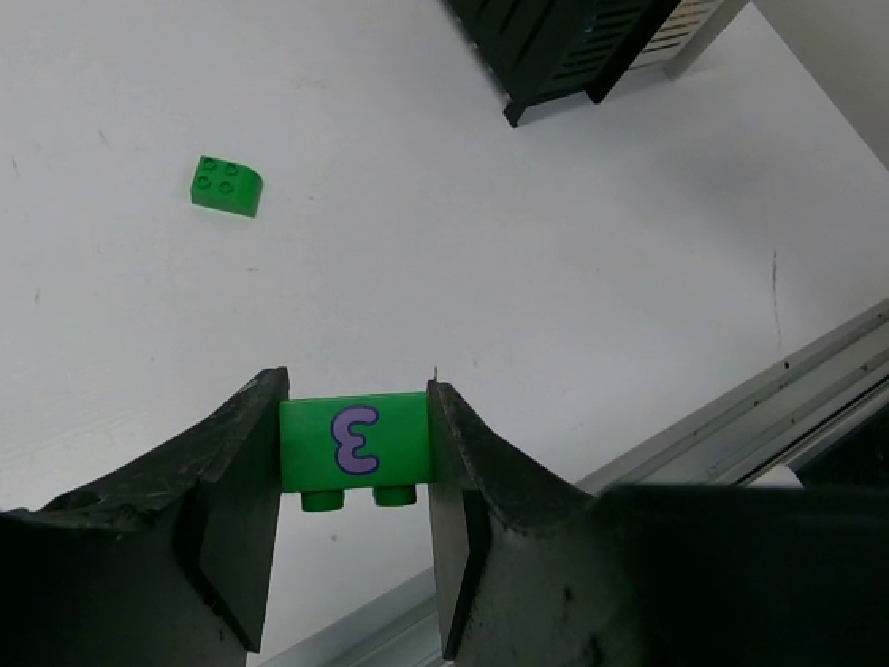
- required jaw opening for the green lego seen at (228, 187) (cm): 4.8
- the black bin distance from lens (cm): 46.2
